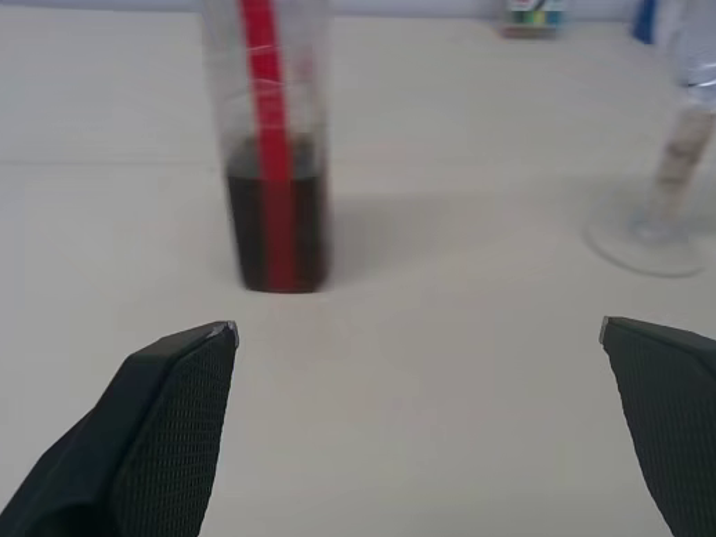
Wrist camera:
### Which sits further from the lens, point [402, 247] or point [213, 53]?
[1] point [402, 247]
[2] point [213, 53]
1

### Going by depth from the camera, is point [125, 428] the nearer one relative to point [559, 7]?
[1] Yes
[2] No
1

### Could you check if point [365, 247] is closer to the camera than 20 cm?
[1] Yes
[2] No
2

### Quick one: depth of point [159, 349]?
[1] 8 cm
[2] 4 cm
[3] 2 cm
1

### Point [206, 403] — depth?
[1] 5 cm
[2] 8 cm
2

### how far between point [213, 53] and point [559, 7]
[1] 53 cm
[2] 141 cm
[3] 33 cm
[4] 87 cm
1

